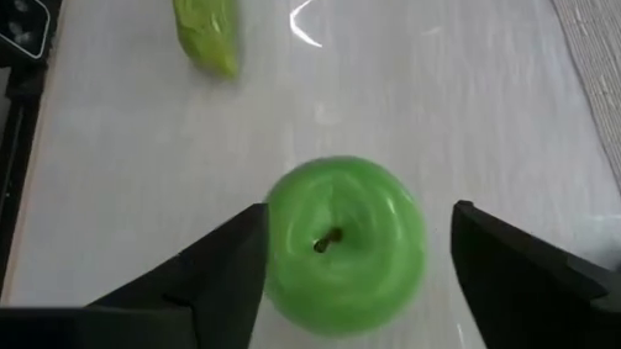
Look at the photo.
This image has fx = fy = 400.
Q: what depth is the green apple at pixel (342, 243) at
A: About 0.167 m
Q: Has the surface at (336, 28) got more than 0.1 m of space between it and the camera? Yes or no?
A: Yes
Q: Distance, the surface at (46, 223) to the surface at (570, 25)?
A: About 0.363 m
